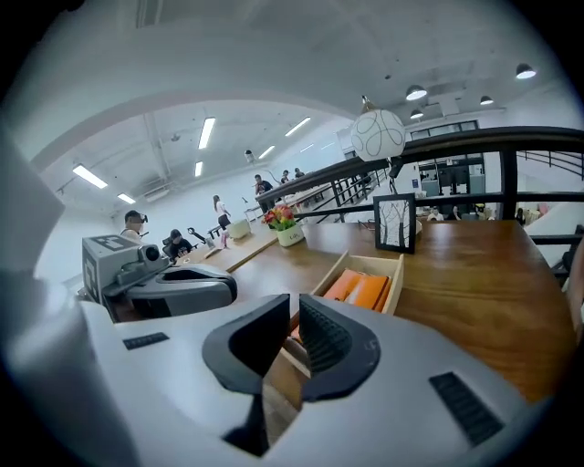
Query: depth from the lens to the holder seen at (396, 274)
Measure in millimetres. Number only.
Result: 172
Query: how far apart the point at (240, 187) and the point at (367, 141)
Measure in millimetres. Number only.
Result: 5667
